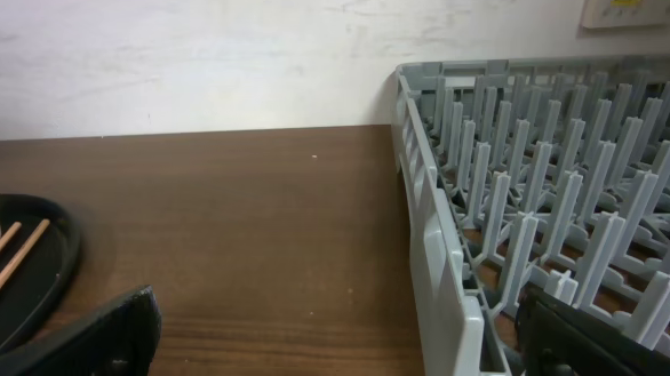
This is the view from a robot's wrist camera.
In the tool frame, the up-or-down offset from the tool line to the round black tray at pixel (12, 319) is 0.17 m down.
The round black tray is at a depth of 0.30 m.
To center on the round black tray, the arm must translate left.
